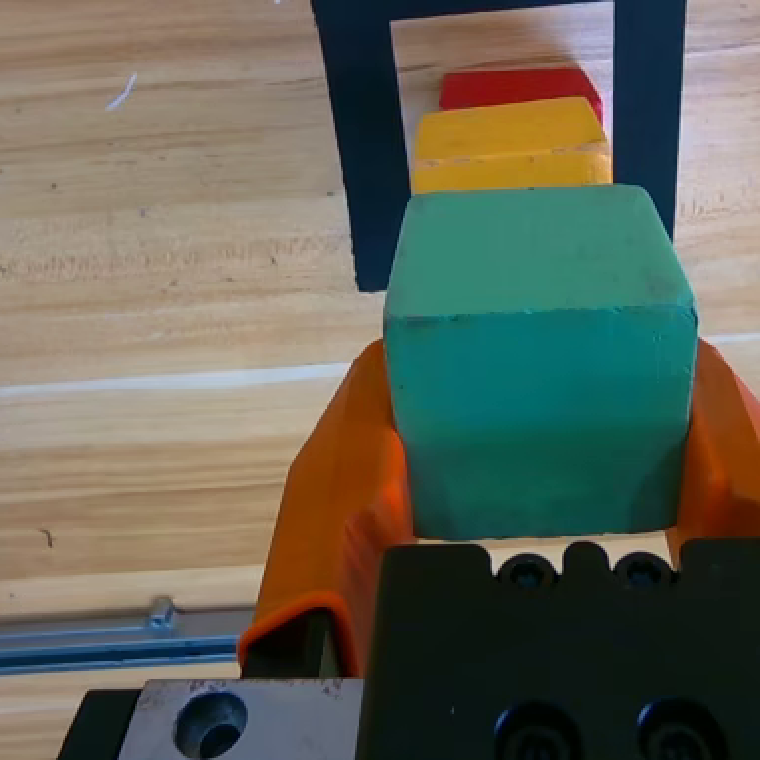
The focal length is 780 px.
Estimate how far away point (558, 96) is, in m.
0.20
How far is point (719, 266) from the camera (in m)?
0.26
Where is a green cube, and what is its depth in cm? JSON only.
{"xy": [536, 358], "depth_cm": 10.6}
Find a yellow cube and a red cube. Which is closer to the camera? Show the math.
Yellow cube: pixel (512, 143), depth ~ 16.1 cm
Red cube: pixel (520, 86), depth ~ 21.2 cm
Depths: 16.1 < 21.2
Answer: yellow cube
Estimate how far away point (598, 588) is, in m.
0.08
